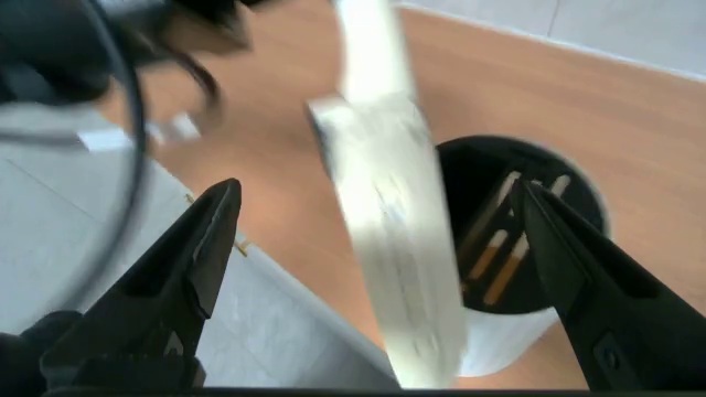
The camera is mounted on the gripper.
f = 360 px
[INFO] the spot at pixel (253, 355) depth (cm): 125.9
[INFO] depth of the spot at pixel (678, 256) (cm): 40.2
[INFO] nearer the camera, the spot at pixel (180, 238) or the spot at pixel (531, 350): spot at pixel (180, 238)
